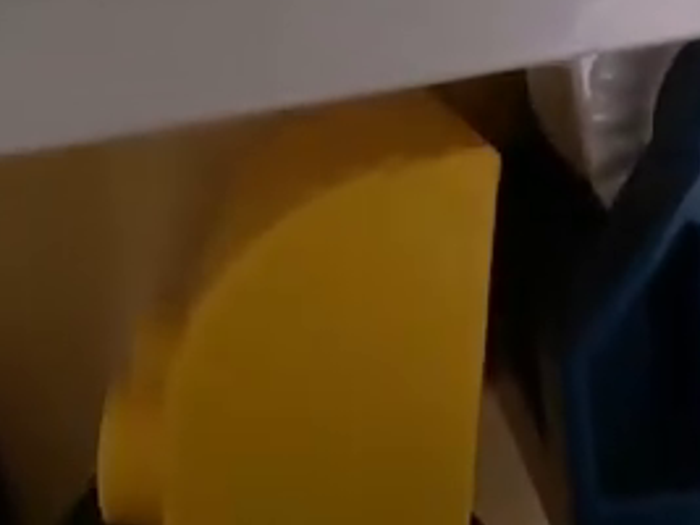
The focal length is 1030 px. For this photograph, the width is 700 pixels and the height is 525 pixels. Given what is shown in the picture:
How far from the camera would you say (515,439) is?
95 millimetres

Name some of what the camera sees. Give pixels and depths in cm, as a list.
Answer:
- yellow block [321, 442]: 6.7 cm

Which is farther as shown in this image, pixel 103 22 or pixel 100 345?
pixel 100 345

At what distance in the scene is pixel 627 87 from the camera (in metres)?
0.062

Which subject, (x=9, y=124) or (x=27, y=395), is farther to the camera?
(x=27, y=395)

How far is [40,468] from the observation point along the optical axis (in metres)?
0.100

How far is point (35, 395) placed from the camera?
3.88 inches

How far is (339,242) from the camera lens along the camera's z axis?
6.2 cm

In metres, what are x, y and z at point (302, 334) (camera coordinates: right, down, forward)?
(-0.003, 0.004, 0.064)

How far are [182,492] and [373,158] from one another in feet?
0.082

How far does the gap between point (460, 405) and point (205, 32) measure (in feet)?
0.095

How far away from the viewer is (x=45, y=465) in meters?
0.100

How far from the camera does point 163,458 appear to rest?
0.068m

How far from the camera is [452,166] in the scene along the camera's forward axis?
6.1 cm

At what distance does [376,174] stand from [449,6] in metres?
0.013

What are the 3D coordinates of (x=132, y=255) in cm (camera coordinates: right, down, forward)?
(-2.0, -0.1, 9.5)
